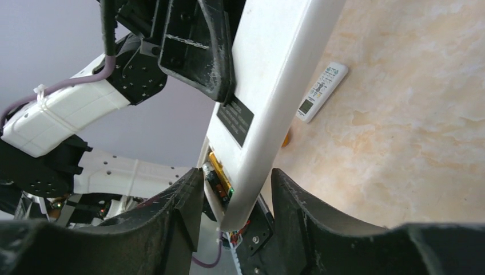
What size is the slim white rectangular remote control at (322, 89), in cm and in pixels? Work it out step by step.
Real size ≈ 13.0 cm
Edges: (300, 119), (341, 64)
Size in the image = √((341 - 300)² + (119 - 64)²) = 69 px
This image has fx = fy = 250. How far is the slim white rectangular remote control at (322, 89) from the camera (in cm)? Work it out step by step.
Depth = focal length × real size / size in the image = 250 × 13.0 / 69 = 47.1 cm
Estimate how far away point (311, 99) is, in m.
0.501
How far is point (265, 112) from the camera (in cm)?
10.0
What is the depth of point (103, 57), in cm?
28.3
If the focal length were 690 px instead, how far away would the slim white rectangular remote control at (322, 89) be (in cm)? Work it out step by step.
Depth = focal length × real size / size in the image = 690 × 13.0 / 69 = 130.0 cm
